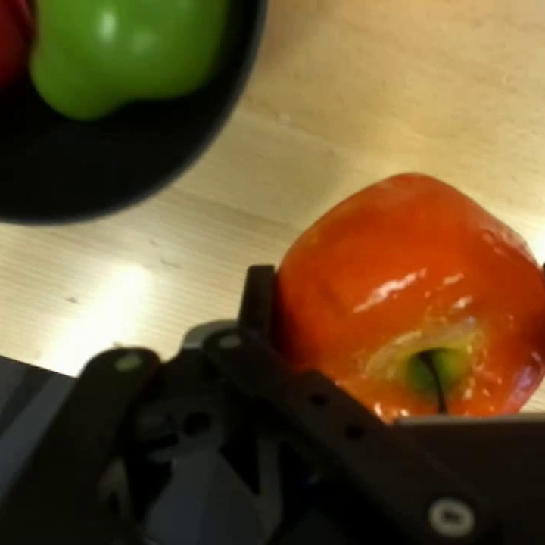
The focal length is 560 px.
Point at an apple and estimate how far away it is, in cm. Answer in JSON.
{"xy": [404, 258], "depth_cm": 13.3}
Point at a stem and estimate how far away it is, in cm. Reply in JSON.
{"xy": [435, 378], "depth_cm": 14.0}
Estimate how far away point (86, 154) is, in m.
0.211
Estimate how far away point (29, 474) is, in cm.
8.0
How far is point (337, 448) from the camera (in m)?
0.080
